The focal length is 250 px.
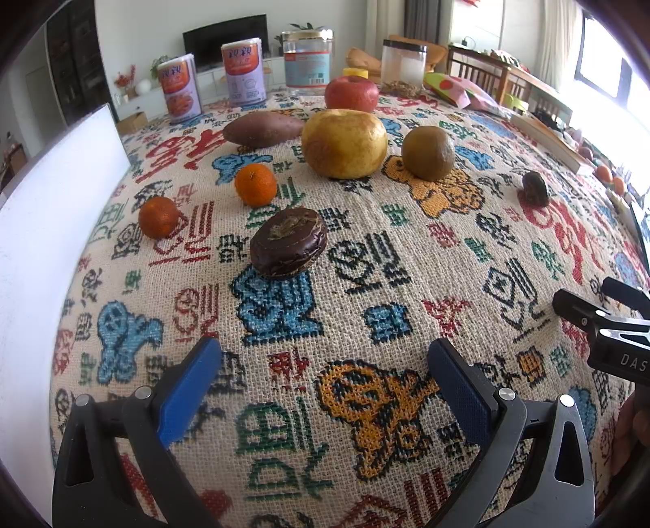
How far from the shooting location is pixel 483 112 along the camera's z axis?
375 mm

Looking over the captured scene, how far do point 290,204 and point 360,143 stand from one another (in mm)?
65

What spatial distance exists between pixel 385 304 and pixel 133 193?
0.844ft

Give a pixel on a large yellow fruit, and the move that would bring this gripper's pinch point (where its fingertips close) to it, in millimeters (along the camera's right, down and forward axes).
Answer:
(344, 143), offset (16, -119, 23)

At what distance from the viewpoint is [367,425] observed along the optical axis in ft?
0.293

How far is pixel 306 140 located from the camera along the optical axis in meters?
0.166

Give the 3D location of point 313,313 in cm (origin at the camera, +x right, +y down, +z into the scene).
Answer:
(-0.4, 2.2, 12.2)

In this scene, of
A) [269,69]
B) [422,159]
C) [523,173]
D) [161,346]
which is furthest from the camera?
[269,69]

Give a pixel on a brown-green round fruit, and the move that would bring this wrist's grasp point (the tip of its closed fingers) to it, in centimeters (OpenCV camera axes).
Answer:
(428,153), offset (8.4, -12.5, 3.9)

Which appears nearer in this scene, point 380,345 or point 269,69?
point 380,345

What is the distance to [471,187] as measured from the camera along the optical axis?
0.609ft

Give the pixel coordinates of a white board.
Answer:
(53, 227)

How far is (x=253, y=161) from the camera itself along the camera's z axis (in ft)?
0.693

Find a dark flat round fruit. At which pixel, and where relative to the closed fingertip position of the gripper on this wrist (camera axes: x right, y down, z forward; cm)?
(288,242), offset (-1.5, -4.7, -1.3)

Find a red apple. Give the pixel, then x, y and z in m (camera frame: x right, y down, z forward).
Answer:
(352, 94), at (0.035, -0.198, 0.233)

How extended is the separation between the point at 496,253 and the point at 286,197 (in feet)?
0.512

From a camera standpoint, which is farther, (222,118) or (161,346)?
(222,118)

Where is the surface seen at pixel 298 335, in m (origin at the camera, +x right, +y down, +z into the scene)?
(-0.011, 0.032, 0.115)

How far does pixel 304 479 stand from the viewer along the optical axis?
0.247 feet

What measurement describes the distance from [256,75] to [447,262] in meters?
0.380

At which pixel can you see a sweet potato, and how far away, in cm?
(262,129), 20.5 cm

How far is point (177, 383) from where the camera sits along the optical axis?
0.227 feet

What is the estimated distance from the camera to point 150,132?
32.1cm
